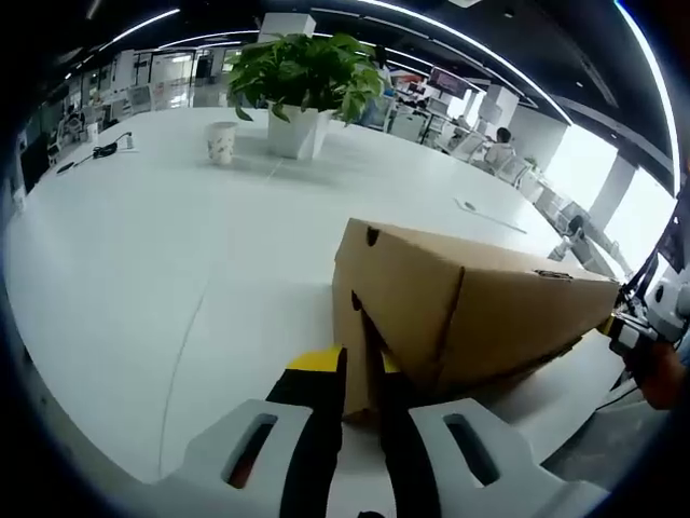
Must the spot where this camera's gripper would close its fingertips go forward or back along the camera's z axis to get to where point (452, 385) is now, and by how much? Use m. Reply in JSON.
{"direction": "back", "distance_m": 0.056}

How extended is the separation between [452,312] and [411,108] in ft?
11.688

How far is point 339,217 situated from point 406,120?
3.035 metres

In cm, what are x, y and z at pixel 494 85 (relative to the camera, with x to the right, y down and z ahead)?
(398.5, -469.9, 429.9)

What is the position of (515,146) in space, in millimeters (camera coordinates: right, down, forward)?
(4424, -2861, 4623)

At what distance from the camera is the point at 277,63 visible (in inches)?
11.89

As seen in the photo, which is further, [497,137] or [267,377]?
[497,137]

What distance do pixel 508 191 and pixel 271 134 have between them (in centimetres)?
108.3

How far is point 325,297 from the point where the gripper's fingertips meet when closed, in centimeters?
12.1

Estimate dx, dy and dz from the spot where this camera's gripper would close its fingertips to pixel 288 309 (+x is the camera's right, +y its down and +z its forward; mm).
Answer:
(-64, 9, 94)

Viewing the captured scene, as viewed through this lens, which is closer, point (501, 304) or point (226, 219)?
point (501, 304)

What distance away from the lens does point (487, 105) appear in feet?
8.940

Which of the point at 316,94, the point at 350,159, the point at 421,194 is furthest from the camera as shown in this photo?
the point at 350,159

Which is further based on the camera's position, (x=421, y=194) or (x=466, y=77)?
(x=466, y=77)

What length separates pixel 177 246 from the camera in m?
0.227

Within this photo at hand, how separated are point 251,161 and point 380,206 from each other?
29.3 cm

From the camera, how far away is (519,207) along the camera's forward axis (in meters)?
0.790

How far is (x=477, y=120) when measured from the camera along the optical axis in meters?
3.071

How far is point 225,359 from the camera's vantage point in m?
0.160

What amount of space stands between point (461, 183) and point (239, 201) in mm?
690

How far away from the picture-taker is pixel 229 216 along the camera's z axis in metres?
0.293

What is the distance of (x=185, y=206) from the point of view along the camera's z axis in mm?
282

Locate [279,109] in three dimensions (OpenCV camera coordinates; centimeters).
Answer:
(-14.2, -26.7, 35.7)

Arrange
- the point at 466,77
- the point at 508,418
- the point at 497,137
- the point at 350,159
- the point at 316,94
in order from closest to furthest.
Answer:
the point at 508,418 → the point at 316,94 → the point at 350,159 → the point at 497,137 → the point at 466,77

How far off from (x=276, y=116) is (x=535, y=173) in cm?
478.6

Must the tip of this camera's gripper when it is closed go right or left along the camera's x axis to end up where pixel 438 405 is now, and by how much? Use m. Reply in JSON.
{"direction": "right", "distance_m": 0.029}

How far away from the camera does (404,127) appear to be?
2795mm
